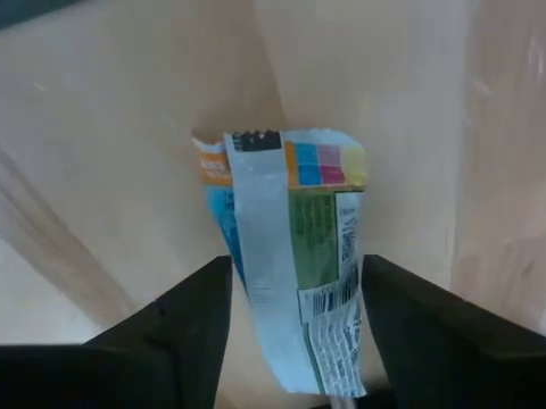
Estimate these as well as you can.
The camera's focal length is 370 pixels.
How far does the spot at pixel <452, 355> sit from the bar at <273, 285> in centimetres? 5.2
The spot at pixel <452, 355> vs the bar at <273, 285>, which is nearer the lens? spot at pixel <452, 355>
Estimate how far from the lens the spot at pixel <298, 116> is. Answer in centimetres. 9.8
How distant is the spot at pixel <336, 297> from the spot at pixel <126, 300> in centimetres? 7.9
Is the spot at pixel <126, 300> nearer the camera than the spot at pixel <231, 369> is? Write 1 for yes and 0 for no. 1
Estimate how far the spot at pixel <537, 315> lies from the spot at pixel <231, 369> in the physical scene. Answer in centimetres. 14.9
What distance is the spot at pixel <336, 297> from the camera at in centimetres? 11.0
